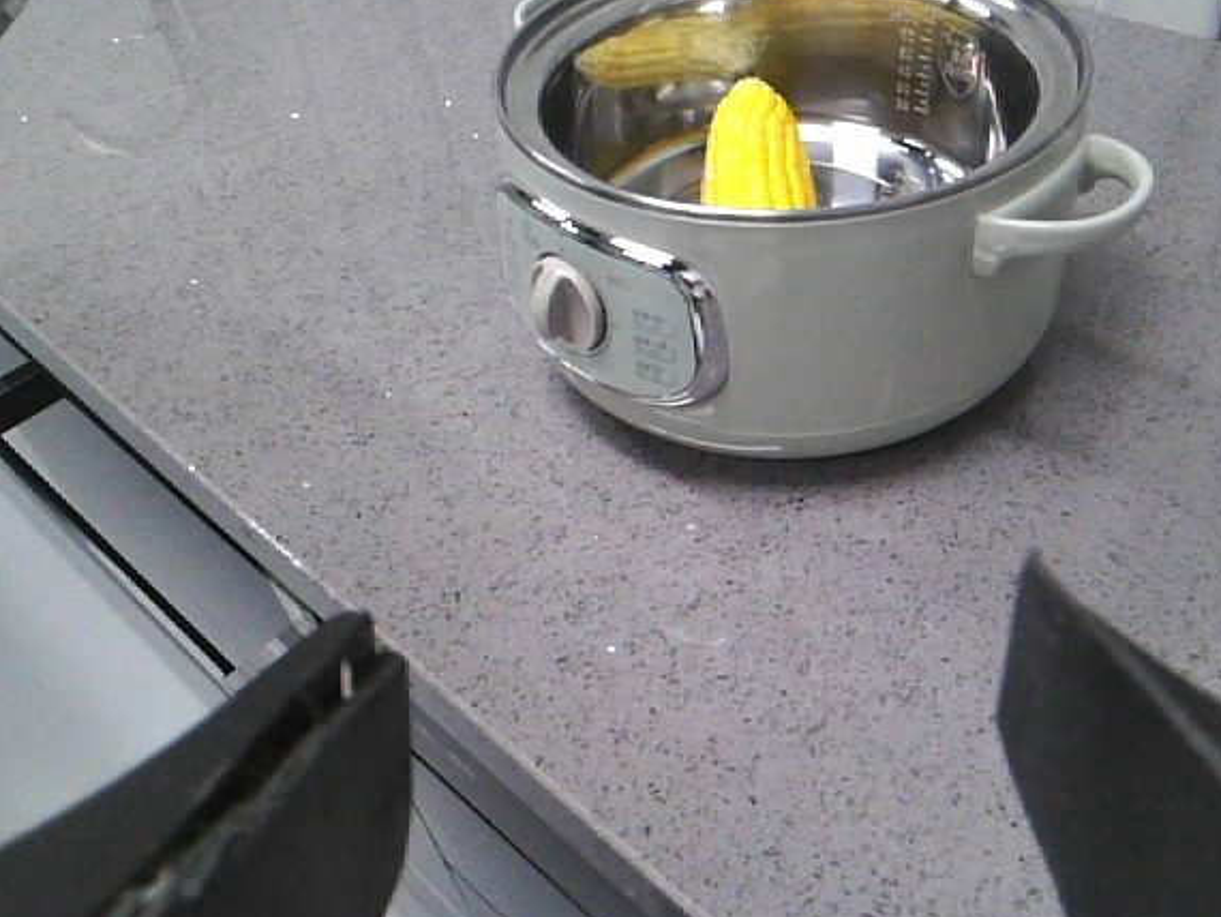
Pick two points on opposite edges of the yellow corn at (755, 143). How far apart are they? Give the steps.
Physical size ≈ 4.1 cm
Opposite edges: (707, 143), (800, 143)
Size in the image = 800 − 707 = 93 px
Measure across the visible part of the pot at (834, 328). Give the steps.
Physical size ≈ 23.6 cm
Opposite edges: (498, 197), (1147, 197)
Size in the image = 1147 − 498 = 649 px
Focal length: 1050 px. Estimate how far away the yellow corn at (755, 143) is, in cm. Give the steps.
Distance from the camera = focal length × physical size ÷ size in the image = 1050 × 4.1 ÷ 93 = 46.3 cm
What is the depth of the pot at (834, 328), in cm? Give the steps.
Distance from the camera = focal length × physical size ÷ size in the image = 1050 × 23.6 ÷ 649 = 38.2 cm
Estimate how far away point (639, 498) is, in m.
0.441
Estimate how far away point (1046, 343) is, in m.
0.493
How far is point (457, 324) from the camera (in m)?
0.534
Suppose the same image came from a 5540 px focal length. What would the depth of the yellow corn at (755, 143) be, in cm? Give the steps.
Distance from the camera = focal length × physical size ÷ size in the image = 5540 × 4.1 ÷ 93 = 244.2 cm
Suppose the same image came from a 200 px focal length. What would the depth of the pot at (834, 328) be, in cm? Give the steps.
Distance from the camera = focal length × physical size ÷ size in the image = 200 × 23.6 ÷ 649 = 7.3 cm
